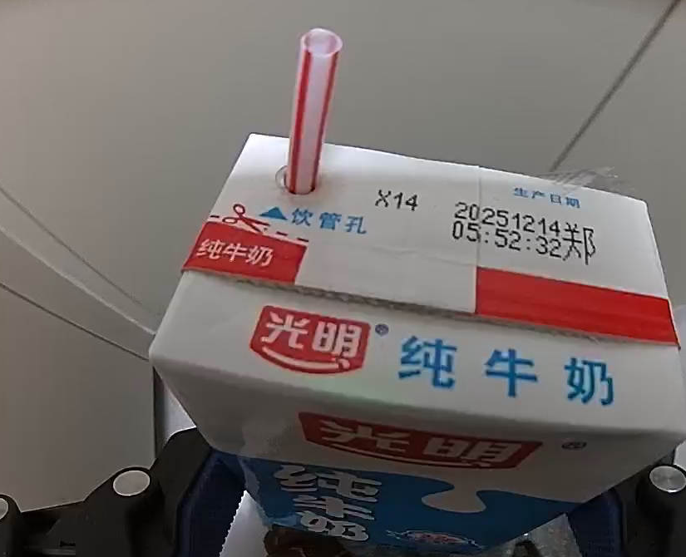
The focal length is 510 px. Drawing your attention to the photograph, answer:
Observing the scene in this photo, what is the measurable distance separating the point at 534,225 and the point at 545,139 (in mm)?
250

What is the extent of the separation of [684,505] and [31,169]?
1.169ft

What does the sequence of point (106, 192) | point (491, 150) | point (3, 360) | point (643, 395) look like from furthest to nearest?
1. point (3, 360)
2. point (106, 192)
3. point (491, 150)
4. point (643, 395)

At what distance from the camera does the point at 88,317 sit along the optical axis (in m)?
0.546

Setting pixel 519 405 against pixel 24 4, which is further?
pixel 24 4

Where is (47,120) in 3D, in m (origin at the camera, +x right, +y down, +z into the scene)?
(-0.165, -0.084, 0.239)

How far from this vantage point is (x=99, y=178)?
306 mm

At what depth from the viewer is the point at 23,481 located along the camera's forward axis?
0.370 meters

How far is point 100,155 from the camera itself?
11.06 inches

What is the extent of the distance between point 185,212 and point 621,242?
342 millimetres

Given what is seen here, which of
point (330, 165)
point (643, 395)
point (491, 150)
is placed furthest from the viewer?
point (491, 150)

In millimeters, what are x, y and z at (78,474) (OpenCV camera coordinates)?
(-292, 212, 476)

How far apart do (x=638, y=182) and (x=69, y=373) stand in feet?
1.855

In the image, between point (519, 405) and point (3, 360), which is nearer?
point (519, 405)

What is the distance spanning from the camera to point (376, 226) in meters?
0.065

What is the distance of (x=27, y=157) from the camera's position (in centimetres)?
27.1

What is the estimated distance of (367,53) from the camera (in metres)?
0.215

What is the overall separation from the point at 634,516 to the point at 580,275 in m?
0.041

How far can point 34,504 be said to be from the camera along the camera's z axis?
0.378 metres

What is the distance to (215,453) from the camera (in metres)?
0.086

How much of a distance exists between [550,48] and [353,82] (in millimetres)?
96

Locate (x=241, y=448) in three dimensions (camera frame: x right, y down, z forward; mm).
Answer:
(-16, 26, 74)
